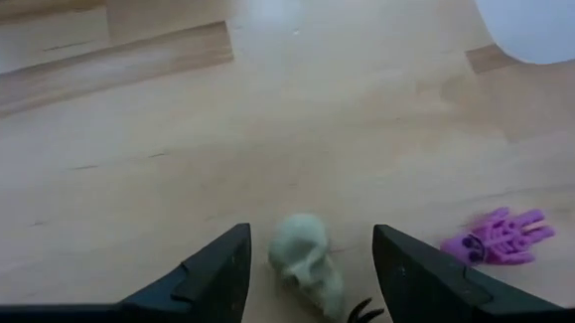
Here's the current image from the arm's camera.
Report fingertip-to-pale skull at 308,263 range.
~1 cm
